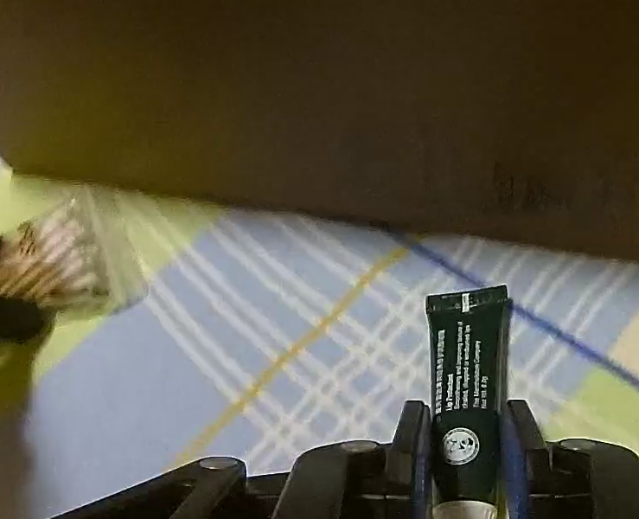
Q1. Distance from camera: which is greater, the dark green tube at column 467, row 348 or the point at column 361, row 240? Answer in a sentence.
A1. Ranking the dark green tube at column 467, row 348 and the point at column 361, row 240 by depth, the farther comes out as the point at column 361, row 240.

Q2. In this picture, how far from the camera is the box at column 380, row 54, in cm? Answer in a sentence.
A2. The image puts the box at column 380, row 54 at a depth of 15.9 centimetres.

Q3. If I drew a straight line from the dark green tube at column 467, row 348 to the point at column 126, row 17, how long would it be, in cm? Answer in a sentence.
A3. Between the dark green tube at column 467, row 348 and the point at column 126, row 17, the distance is 14.1 centimetres.

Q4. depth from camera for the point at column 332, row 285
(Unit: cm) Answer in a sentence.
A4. From the lens, the point at column 332, row 285 is about 21.2 centimetres away.

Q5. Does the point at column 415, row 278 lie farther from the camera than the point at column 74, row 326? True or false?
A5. false

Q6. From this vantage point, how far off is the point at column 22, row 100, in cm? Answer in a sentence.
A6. From where the picture was taken, the point at column 22, row 100 is about 25.3 centimetres away.

